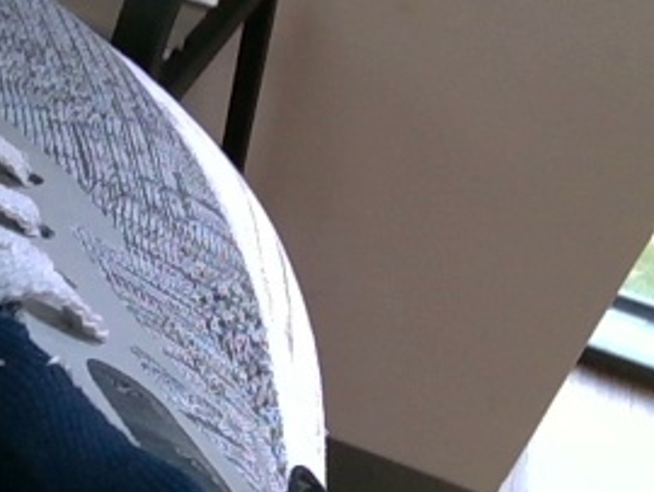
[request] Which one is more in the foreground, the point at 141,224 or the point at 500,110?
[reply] Out of the point at 141,224 and the point at 500,110, closest to the camera is the point at 141,224.
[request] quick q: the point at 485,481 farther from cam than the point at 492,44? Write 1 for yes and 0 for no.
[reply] 1
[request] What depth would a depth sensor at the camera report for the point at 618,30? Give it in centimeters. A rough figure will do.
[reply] The depth of the point at 618,30 is 49 centimetres.
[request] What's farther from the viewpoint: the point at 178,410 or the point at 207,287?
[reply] Comparing how far the point at 178,410 and the point at 207,287 are from the camera, the farther is the point at 207,287.
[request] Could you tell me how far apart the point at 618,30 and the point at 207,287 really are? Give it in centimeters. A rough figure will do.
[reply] The direct distance between the point at 618,30 and the point at 207,287 works out to 42 centimetres.
